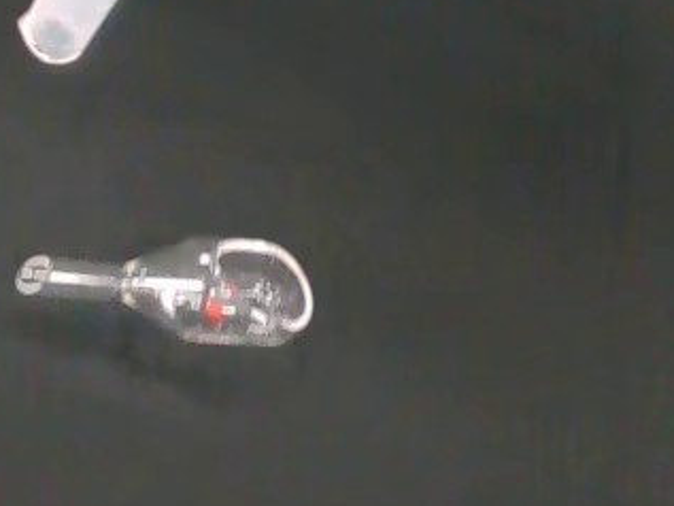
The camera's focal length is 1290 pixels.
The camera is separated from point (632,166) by sixty-two centimetres.
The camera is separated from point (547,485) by fifty centimetres.
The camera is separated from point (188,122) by fifty-one centimetres.
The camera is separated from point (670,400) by fifty-five centimetres.
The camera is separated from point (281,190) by fifty-one centimetres.
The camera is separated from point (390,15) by fifty-nine centimetres.
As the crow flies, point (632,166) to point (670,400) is twelve centimetres.
